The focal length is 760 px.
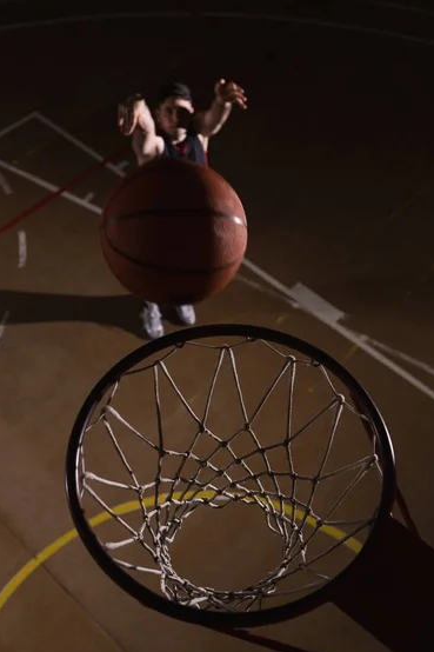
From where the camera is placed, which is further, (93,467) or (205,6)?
(205,6)

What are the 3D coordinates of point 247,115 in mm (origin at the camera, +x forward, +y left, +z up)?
(6290, -251, 1724)

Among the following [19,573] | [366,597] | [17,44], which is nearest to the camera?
[366,597]

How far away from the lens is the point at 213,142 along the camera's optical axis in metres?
6.07

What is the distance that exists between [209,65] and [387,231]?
2.41m

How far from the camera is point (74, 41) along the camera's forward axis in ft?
23.1

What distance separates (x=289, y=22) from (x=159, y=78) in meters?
1.54

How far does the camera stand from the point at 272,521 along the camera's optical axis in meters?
4.07

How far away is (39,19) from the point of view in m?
7.32

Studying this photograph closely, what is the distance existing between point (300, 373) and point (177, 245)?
1.89 metres

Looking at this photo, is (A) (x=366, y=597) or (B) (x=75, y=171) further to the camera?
(B) (x=75, y=171)

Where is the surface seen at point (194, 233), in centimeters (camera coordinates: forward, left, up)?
(307, 9, 37)

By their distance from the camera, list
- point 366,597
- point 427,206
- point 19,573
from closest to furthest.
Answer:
1. point 366,597
2. point 19,573
3. point 427,206

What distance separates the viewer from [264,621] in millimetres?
2387

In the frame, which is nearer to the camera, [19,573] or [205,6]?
[19,573]

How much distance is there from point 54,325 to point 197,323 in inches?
36.5

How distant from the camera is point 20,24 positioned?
7266mm

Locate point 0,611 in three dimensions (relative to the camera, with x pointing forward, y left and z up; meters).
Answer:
(3.82, 1.09, -1.44)

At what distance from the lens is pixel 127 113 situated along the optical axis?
382 cm

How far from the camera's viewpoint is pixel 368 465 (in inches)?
126

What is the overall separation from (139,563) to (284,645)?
58.8 inches

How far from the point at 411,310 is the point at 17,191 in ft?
9.82

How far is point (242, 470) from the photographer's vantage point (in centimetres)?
425
